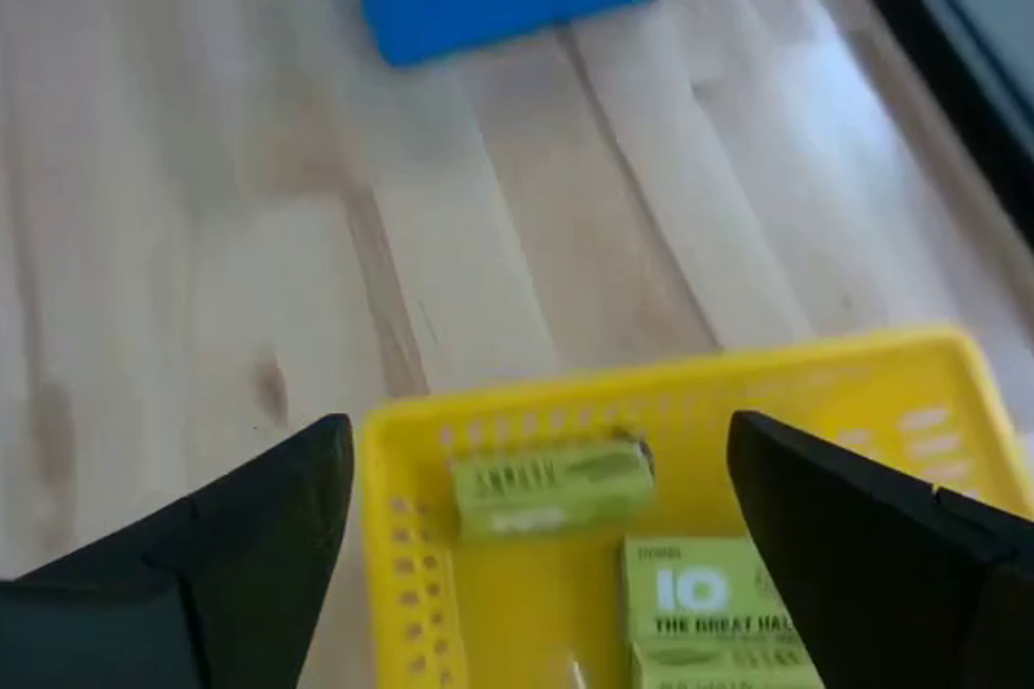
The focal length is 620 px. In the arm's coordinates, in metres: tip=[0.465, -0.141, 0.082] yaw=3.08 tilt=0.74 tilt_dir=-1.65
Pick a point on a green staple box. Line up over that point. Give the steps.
Green staple box: pixel (550, 488)
Where the gripper would land: (535, 497)
Error right in the image ≈ 0.004 m
Error up in the image ≈ 0.002 m
Image right, in the arm's axes = (cos(yaw), sin(yaw)) = (cos(3.08), sin(3.08)) = (-0.998, 0.062)
Image up, in the arm's axes = (-sin(yaw), cos(yaw)) = (-0.062, -0.998)
Move = error right × image right + error up × image up = 0.004 × (-0.998, 0.062) + 0.002 × (-0.062, -0.998) = (-0.004, -0.002) m
New position = tip + move = (0.465, -0.141) + (-0.004, -0.002) = (0.461, -0.143) m
Distance to move = √((-0.004)² + (-0.002)²) = 0.004 m
Already lined up (within 0.02 m)? 0.004 < 0.02, so yes
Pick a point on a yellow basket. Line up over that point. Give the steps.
Yellow basket: pixel (494, 611)
Where the gripper would land: (535, 497)
Error right in the image ≈ -0.010 m
Error up in the image ≈ -0.028 m
Image right, in the arm's axes = (cos(yaw), sin(yaw)) = (cos(3.08), sin(3.08)) = (-0.998, 0.062)
Image up, in the arm's axes = (-sin(yaw), cos(yaw)) = (-0.062, -0.998)
Move = error right × image right + error up × image up = -0.010 × (-0.998, 0.062) + (-0.028) × (-0.062, -0.998) = (0.012, 0.027) m
New position = tip + move = (0.465, -0.141) + (0.012, 0.027) = (0.477, -0.114) m
Distance to move = √(0.012² + 0.027²) = 0.030 m
Already lined up (within 0.02 m)? 0.030 ≥ 0.02, so no
